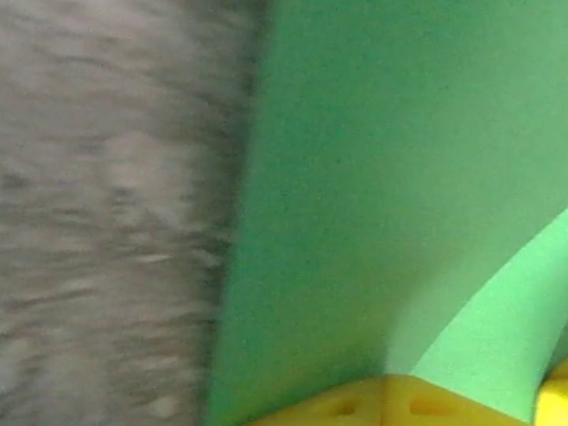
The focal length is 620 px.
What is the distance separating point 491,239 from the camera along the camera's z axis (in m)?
0.10

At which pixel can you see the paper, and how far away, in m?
(455, 84), 0.077 m

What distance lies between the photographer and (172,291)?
66 millimetres

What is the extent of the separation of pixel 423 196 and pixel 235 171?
0.03 m

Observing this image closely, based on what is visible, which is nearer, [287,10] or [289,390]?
[287,10]

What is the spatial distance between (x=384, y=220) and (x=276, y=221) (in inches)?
0.64

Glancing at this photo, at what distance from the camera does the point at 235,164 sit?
6.5cm

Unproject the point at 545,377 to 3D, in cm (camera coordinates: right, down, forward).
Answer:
(5.7, 3.6, 13.2)

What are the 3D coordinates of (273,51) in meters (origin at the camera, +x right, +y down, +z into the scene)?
(-0.001, -0.017, 0.063)

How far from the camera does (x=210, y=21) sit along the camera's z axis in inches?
2.30

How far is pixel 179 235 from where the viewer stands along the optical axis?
64mm

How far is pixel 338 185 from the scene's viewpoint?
0.07 meters

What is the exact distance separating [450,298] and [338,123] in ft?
0.13

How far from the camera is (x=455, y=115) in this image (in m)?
0.08

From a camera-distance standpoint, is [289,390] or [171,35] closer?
[171,35]

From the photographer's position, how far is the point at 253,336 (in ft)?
0.25

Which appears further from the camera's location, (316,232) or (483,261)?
(483,261)
